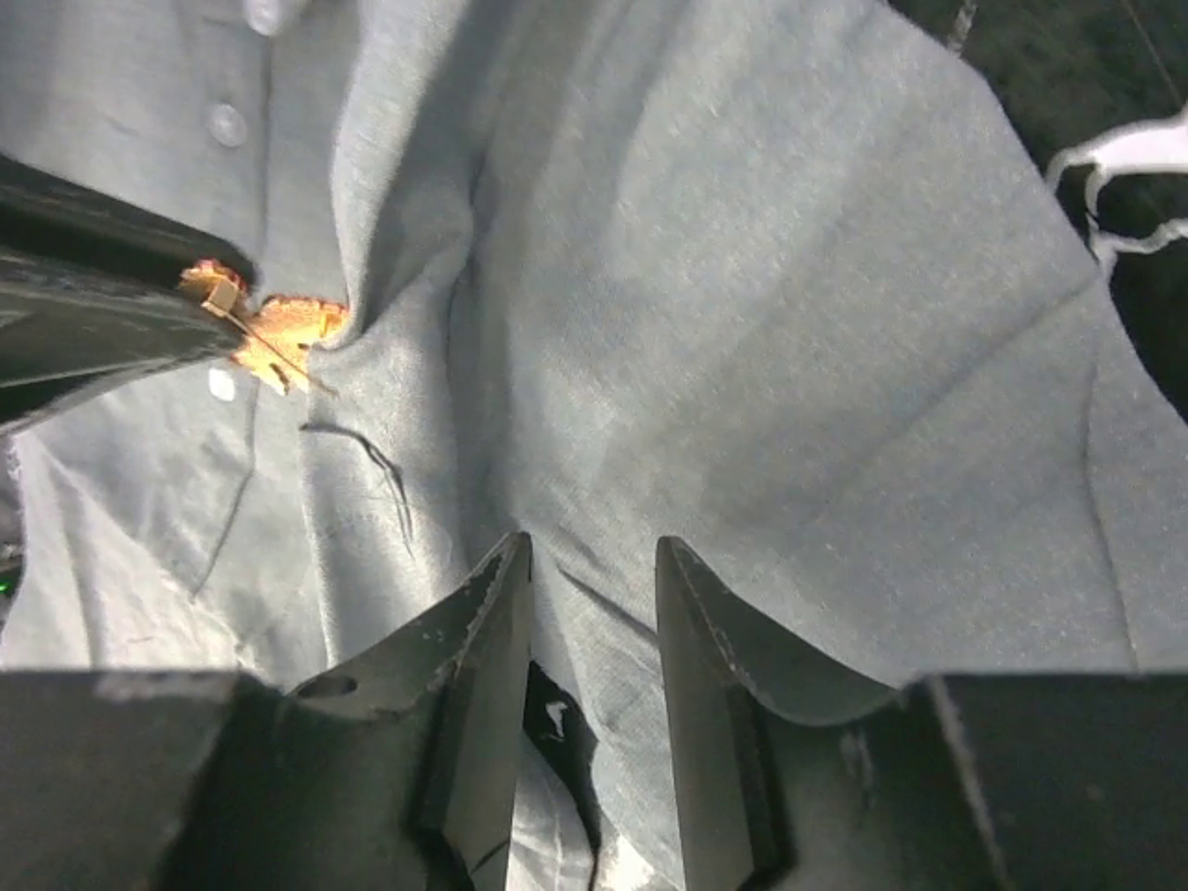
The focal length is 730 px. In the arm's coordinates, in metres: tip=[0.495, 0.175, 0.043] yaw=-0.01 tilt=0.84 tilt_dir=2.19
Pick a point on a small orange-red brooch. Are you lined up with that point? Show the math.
Small orange-red brooch: at (286, 325)
Spot straight below the gripper: (642, 521)
Gap right in the image ≈ -0.064 m
Gap up in the image ≈ 0.044 m
Image right, in the arm's axes = (cos(yaw), sin(yaw)) = (cos(-0.01), sin(-0.01)) = (1.000, -0.010)
Image up, in the arm's axes = (-sin(yaw), cos(yaw)) = (0.010, 1.000)
Move = gap right × image right + gap up × image up = -0.064 × (1.000, -0.010) + 0.044 × (0.010, 1.000) = (-0.064, 0.045) m
Target = tip + move = (0.495, 0.175) + (-0.064, 0.045) = (0.431, 0.220) m
Distance to move = √((-0.064)² + 0.045²) = 0.078 m
Lined up (within 0.02 m)? 0.078 ≥ 0.02, so no
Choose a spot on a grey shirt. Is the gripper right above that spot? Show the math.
Grey shirt: at (728, 277)
Spot straight below the gripper: (642, 521)
Gap right in the image ≈ 0.018 m
Gap up in the image ≈ 0.053 m
Image right, in the arm's axes = (cos(yaw), sin(yaw)) = (cos(-0.01), sin(-0.01)) = (1.000, -0.010)
Image up, in the arm's axes = (-sin(yaw), cos(yaw)) = (0.010, 1.000)
Move = gap right × image right + gap up × image up = 0.018 × (1.000, -0.010) + 0.053 × (0.010, 1.000) = (0.019, 0.053) m
Target = tip + move = (0.495, 0.175) + (0.019, 0.053) = (0.514, 0.228) m
Distance to move = √(0.019² + 0.053²) = 0.056 m
Lined up (within 0.02 m)? 0.056 ≥ 0.02, so no
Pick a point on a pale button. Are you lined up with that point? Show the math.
Pale button: at (229, 129)
Spot straight below the gripper: (642, 521)
Gap right in the image ≈ -0.148 m
Gap up in the image ≈ 0.102 m
Image right, in the arm's axes = (cos(yaw), sin(yaw)) = (cos(-0.01), sin(-0.01)) = (1.000, -0.010)
Image up, in the arm's axes = (-sin(yaw), cos(yaw)) = (0.010, 1.000)
Move = gap right × image right + gap up × image up = -0.148 × (1.000, -0.010) + 0.102 × (0.010, 1.000) = (-0.147, 0.103) m
Target = tip + move = (0.495, 0.175) + (-0.147, 0.103) = (0.348, 0.278) m
Distance to move = √((-0.147)² + 0.103²) = 0.179 m
Lined up (within 0.02 m)? 0.179 ≥ 0.02, so no
